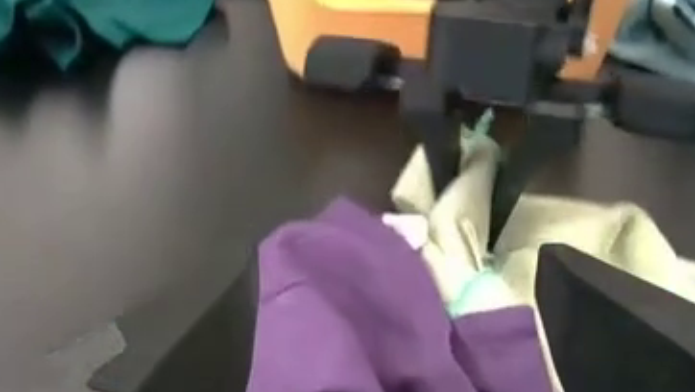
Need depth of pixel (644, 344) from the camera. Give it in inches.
Close to 3.0 in.

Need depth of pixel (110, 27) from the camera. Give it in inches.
Close to 20.6 in.

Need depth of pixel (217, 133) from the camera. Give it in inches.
Close to 17.5 in.

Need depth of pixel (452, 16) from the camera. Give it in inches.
Close to 9.6 in.

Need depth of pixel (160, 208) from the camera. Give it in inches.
Close to 15.4 in.

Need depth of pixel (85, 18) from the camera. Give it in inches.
Close to 20.0 in.

